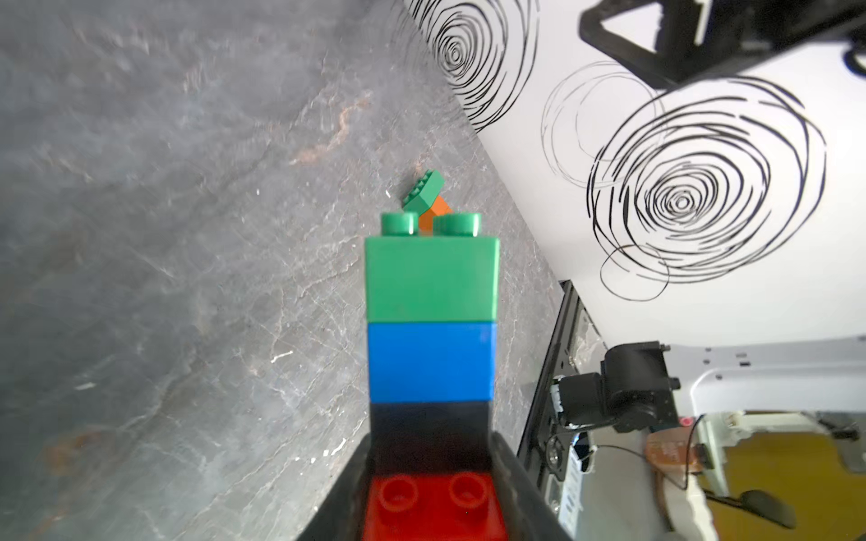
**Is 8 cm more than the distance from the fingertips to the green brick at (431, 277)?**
yes

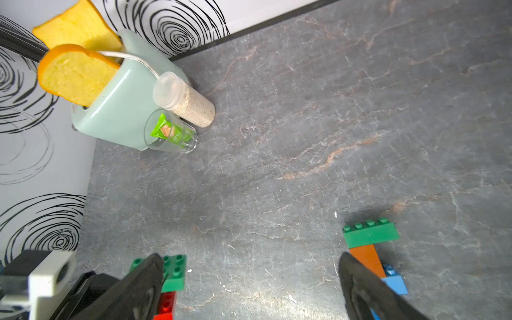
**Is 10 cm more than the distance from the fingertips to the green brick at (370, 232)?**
no

